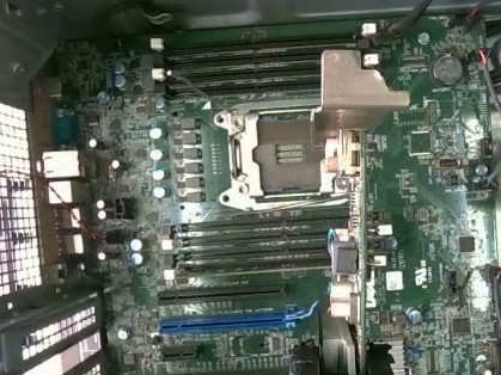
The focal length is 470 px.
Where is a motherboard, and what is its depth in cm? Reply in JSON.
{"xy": [254, 219], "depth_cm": 33.3}
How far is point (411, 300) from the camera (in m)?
0.336
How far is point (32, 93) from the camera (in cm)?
30.3
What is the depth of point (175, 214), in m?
0.334
